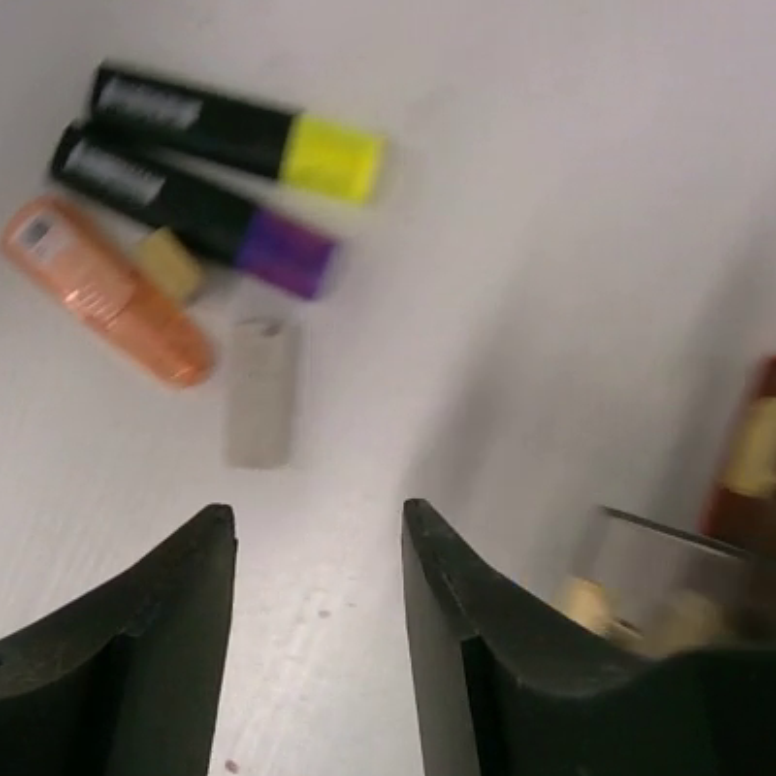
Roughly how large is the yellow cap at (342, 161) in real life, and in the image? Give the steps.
Actual span ≈ 3.3 cm
Edges: (287, 146), (376, 171)
Span in pixels = √((376 - 287)² + (171 - 146)²) = 92 px
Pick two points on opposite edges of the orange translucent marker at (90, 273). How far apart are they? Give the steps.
Actual span ≈ 8.6 cm
Edges: (17, 211), (208, 374)
Span in pixels = √((208 - 17)² + (374 - 211)²) = 251 px
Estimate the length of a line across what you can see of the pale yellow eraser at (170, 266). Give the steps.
Actual span ≈ 2.4 cm
Edges: (144, 240), (196, 292)
Span in pixels = √((196 - 144)² + (292 - 240)²) = 74 px
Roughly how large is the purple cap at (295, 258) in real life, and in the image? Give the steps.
Actual span ≈ 3.0 cm
Edges: (245, 237), (324, 270)
Span in pixels = √((324 - 245)² + (270 - 237)²) = 86 px
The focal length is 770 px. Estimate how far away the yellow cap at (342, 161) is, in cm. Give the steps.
Distance from the camera = focal length × actual span / span in pixels = 770 × 3.3 / 92 = 27.6 cm
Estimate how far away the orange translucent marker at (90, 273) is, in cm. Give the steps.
Distance from the camera = focal length × actual span / span in pixels = 770 × 8.6 / 251 = 26.4 cm
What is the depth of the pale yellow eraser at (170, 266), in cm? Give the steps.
Distance from the camera = focal length × actual span / span in pixels = 770 × 2.4 / 74 = 25.0 cm
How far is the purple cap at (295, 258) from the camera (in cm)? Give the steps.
Distance from the camera = focal length × actual span / span in pixels = 770 × 3.0 / 86 = 26.9 cm
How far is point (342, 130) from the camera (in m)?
0.277
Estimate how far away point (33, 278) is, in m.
0.270
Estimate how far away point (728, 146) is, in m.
0.314
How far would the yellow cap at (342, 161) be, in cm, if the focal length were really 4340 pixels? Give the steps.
Distance from the camera = focal length × actual span / span in pixels = 4340 × 3.3 / 92 = 155.7 cm
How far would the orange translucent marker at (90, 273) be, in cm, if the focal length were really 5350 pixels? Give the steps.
Distance from the camera = focal length × actual span / span in pixels = 5350 × 8.6 / 251 = 183.3 cm
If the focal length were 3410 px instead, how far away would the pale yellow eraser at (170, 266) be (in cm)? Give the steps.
Distance from the camera = focal length × actual span / span in pixels = 3410 × 2.4 / 74 = 110.6 cm
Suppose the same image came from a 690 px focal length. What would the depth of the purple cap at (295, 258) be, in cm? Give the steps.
Distance from the camera = focal length × actual span / span in pixels = 690 × 3.0 / 86 = 24.1 cm
